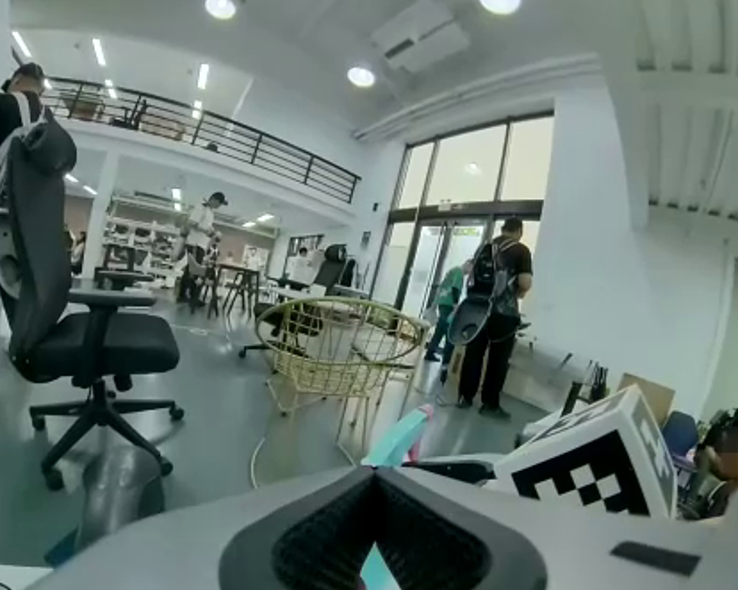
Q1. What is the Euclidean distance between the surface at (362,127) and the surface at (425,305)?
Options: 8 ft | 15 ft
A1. 15 ft

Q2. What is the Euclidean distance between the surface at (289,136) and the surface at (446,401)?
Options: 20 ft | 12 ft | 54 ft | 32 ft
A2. 20 ft

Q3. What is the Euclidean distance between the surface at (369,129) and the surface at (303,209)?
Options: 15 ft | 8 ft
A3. 8 ft

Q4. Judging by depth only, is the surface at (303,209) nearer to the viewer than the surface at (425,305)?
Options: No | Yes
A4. No

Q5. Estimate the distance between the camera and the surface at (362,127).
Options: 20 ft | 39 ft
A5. 20 ft

